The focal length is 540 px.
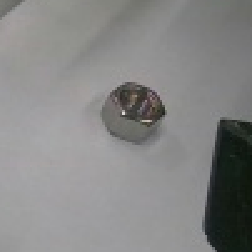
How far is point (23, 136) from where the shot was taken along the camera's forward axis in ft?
0.673

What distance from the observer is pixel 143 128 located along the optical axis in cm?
21.7

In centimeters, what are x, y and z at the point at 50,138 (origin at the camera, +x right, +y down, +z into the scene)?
(-2.9, 0.5, 20.9)

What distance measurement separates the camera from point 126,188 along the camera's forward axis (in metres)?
0.206

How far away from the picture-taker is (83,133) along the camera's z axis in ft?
0.712

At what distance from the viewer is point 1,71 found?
8.83 inches

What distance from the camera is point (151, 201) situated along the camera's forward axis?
206mm

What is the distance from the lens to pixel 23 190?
0.618 ft

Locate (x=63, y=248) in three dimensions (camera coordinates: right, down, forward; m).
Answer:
(-0.021, 0.040, 0.179)

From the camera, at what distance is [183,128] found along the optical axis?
0.240 meters
